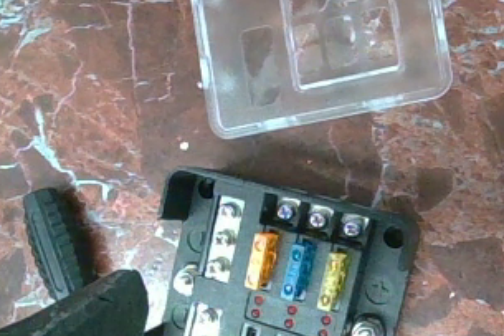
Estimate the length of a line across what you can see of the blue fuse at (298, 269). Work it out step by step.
Physical size ≈ 2.0 cm
Edges: (292, 300), (305, 240)
Apparent size = sqrt((305 - 292)^2 + (300 - 240)^2) = 61 px
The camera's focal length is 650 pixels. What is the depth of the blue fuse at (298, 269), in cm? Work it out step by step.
Depth = focal length * physical size / apparent size = 650 * 2.0 / 61 = 21.3 cm
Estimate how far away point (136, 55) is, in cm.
26.4
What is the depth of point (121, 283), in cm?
13.0
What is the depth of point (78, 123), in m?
0.272
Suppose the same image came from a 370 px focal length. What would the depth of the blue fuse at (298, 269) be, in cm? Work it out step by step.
Depth = focal length * physical size / apparent size = 370 * 2.0 / 61 = 12.1 cm
